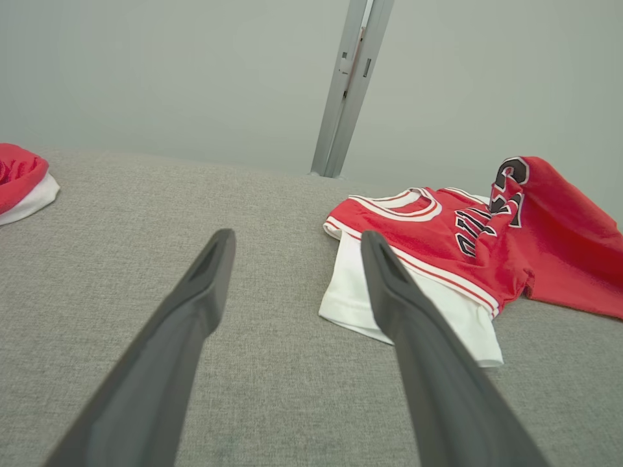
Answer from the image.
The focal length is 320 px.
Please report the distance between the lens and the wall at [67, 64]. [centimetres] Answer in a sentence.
I'd say 54.9 centimetres.
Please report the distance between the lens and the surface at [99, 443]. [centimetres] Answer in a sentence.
It's about 4.8 centimetres away.
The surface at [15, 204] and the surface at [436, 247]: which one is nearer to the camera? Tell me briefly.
Should be the surface at [15, 204].
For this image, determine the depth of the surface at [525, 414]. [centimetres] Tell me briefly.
Somewhere near 21.2 centimetres.
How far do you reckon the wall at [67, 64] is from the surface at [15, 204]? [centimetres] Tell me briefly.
Around 49.2 centimetres, point to point.
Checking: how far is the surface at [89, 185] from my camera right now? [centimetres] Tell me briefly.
Approximately 30.2 centimetres.
